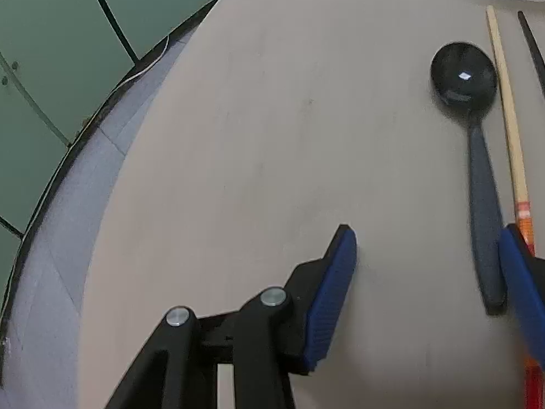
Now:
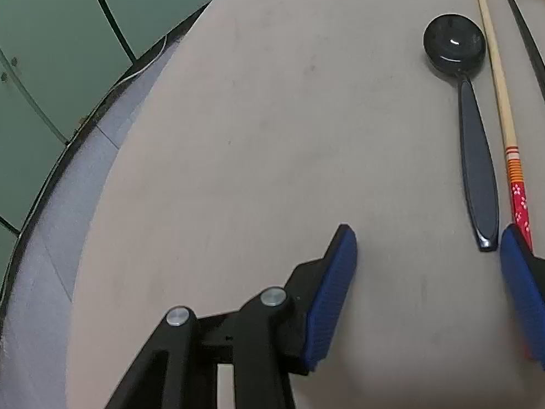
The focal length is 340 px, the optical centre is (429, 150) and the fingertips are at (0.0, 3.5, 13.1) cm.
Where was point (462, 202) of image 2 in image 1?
[468, 251]
